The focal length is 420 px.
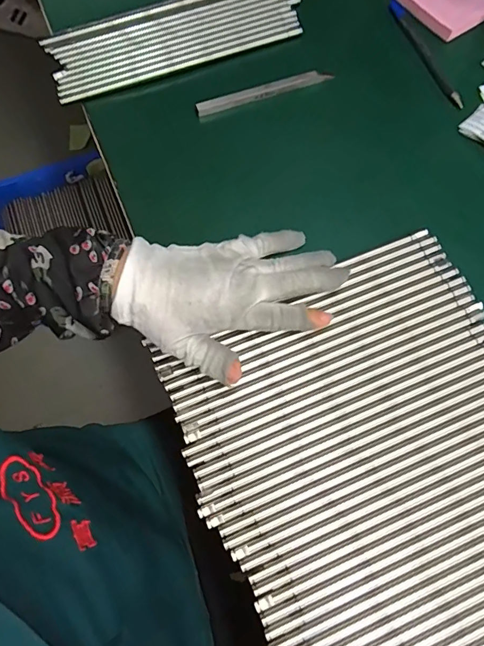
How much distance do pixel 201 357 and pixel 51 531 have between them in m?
0.131

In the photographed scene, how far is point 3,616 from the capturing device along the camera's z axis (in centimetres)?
14.6

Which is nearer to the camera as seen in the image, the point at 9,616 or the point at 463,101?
the point at 9,616

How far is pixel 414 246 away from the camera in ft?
1.151

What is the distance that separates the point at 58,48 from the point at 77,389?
66.6cm

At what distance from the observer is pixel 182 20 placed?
44.0 cm

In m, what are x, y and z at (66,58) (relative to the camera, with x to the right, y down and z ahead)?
(-0.170, -0.255, 0.417)

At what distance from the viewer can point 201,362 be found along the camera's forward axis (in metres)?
0.285

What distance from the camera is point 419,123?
40.2cm

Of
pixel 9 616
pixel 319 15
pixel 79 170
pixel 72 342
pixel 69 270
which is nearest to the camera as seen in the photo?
pixel 9 616

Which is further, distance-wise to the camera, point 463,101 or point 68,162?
point 68,162

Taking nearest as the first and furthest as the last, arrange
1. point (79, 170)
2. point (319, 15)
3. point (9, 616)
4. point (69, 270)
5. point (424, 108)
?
1. point (9, 616)
2. point (69, 270)
3. point (424, 108)
4. point (319, 15)
5. point (79, 170)

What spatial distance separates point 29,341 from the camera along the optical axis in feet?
2.691

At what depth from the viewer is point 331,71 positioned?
1.370 ft

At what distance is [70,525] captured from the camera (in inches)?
8.95

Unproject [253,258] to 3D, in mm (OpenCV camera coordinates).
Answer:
(9, -51, 337)

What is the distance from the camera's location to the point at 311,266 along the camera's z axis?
33.4 cm

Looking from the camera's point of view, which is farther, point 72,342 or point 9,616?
point 72,342

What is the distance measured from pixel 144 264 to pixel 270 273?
94mm

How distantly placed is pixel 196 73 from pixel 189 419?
13.25 inches

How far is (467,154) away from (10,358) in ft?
2.666

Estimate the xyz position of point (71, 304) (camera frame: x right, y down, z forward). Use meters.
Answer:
(-0.112, -0.012, 0.277)

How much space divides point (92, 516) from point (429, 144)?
412 mm
